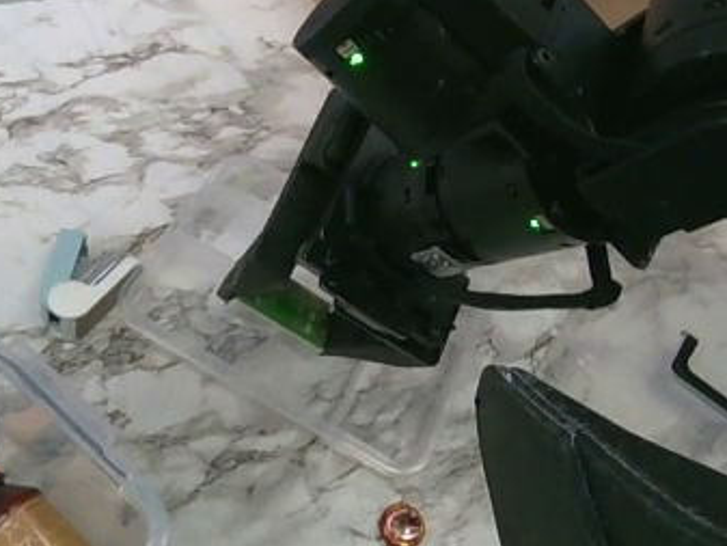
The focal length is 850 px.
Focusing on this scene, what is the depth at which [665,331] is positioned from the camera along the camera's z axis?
0.634 metres

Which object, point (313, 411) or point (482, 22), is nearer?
point (482, 22)

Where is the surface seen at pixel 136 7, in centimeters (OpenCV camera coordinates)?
(-18.0, -21.1, 65.7)

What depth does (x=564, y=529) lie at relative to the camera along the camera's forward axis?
0.367 feet

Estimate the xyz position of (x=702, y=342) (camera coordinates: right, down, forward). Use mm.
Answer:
(242, 50, 638)

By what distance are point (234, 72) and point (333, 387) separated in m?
0.270

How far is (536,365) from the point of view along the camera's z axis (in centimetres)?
58.1

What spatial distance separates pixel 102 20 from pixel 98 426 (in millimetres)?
336

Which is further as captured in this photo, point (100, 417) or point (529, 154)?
point (100, 417)

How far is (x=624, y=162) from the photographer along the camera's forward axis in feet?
0.823

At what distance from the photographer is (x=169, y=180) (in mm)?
571

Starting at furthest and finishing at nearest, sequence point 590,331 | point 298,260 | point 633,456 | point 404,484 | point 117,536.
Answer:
1. point 590,331
2. point 404,484
3. point 117,536
4. point 298,260
5. point 633,456

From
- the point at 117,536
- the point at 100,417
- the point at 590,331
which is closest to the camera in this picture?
the point at 117,536

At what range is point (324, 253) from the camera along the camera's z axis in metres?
0.362

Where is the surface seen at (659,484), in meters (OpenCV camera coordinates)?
(0.031, 0.023, 0.094)

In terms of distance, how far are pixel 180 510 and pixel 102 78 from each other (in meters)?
0.325

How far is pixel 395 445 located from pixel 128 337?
0.570ft

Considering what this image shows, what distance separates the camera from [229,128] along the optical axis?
615 millimetres

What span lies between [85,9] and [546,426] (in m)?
0.616

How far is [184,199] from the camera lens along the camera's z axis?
56.7cm

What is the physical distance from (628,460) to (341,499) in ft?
1.316

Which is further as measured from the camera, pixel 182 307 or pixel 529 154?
pixel 182 307

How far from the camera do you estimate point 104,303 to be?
0.487 meters
